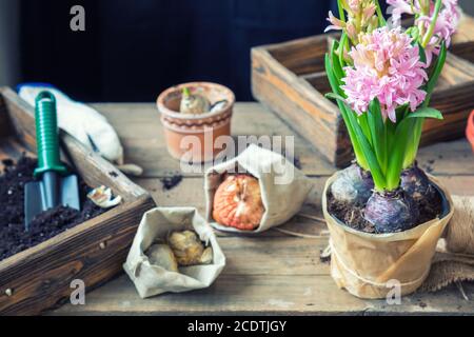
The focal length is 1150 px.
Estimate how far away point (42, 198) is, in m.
1.639
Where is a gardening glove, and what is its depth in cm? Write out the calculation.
Location: (83, 125)
Edge pixels: (26, 83), (142, 171)
Span in pixels = √((142 - 26)² + (171 - 83)²) = 146 px
True span ≈ 22.3 cm
Depth = focal length · true span / span in pixels = 1150 · 22.3 / 146 = 175.7 cm
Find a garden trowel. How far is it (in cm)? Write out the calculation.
Location: (48, 165)
Edge pixels: (46, 92), (50, 209)
Span in pixels = √((50 - 46)² + (209 - 92)²) = 117 px
True span ≈ 16.8 cm
Depth = focal length · true span / span in pixels = 1150 · 16.8 / 117 = 165.1 cm
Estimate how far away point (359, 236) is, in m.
1.403
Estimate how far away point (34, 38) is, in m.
2.324
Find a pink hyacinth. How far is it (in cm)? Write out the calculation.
Location: (384, 73)
Edge pixels: (364, 112), (398, 27)
Span in pixels = √((398 - 364)² + (112 - 27)²) = 92 px
True span ≈ 10.3 cm
Depth = focal length · true span / span in pixels = 1150 · 10.3 / 92 = 128.8 cm
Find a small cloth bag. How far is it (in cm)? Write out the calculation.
Location: (271, 182)
Edge pixels: (204, 179), (309, 191)
Span in pixels = √((309 - 204)² + (191 - 179)²) = 106 px
True span ≈ 14.5 cm
Depth = focal length · true span / span in pixels = 1150 · 14.5 / 106 = 157.3 cm
